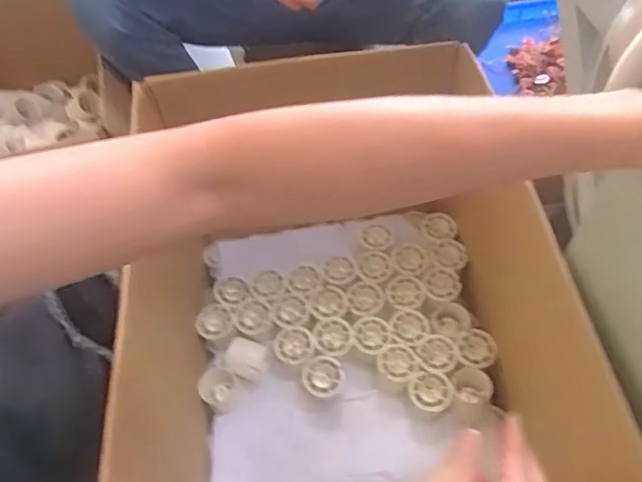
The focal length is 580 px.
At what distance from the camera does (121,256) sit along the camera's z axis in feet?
1.07

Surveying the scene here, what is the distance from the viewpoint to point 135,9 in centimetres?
86.8

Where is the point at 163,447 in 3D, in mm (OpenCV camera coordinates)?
(-167, 220, 628)

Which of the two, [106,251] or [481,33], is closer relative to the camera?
[106,251]

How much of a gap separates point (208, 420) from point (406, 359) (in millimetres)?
289

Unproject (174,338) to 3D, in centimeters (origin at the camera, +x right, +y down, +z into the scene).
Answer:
(-18.3, 12.2, 74.0)

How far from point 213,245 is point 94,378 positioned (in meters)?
0.48

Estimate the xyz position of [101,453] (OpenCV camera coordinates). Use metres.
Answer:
(-0.178, 0.173, 0.483)

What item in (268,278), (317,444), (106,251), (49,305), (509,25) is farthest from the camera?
(509,25)

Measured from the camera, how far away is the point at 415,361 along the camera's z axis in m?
0.80

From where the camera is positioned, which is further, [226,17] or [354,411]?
[226,17]

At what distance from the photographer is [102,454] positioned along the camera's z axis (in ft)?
1.58

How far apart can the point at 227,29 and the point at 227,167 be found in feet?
2.42

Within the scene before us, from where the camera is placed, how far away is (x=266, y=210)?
13.50 inches

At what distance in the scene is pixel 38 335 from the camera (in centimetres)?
51.3

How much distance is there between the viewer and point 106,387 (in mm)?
519

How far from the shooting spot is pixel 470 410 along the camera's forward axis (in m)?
0.76

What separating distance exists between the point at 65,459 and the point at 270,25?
0.72 m

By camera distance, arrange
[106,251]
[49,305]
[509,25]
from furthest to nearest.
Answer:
1. [509,25]
2. [49,305]
3. [106,251]

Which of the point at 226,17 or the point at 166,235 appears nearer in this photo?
the point at 166,235

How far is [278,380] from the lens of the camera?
2.787 ft

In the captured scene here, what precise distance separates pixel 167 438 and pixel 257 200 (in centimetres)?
41.5

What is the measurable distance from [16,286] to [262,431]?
1.844 ft
